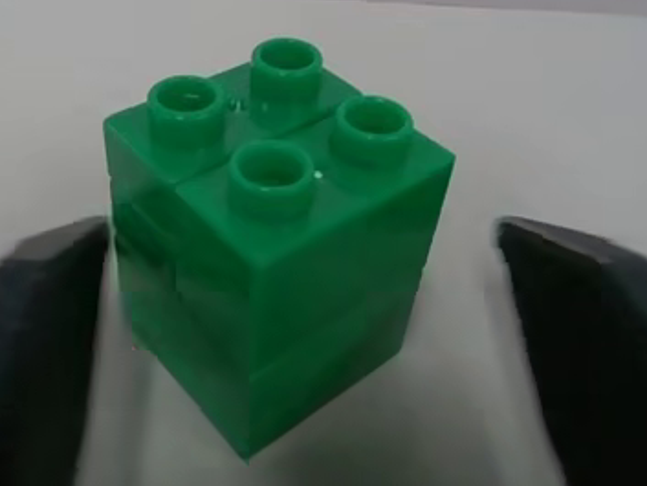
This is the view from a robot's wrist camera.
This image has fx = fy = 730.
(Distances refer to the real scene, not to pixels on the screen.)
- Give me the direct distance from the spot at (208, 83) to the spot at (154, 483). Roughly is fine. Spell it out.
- two inches
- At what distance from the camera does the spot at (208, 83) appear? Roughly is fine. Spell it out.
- four inches
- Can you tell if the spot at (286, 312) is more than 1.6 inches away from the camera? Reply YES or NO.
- YES
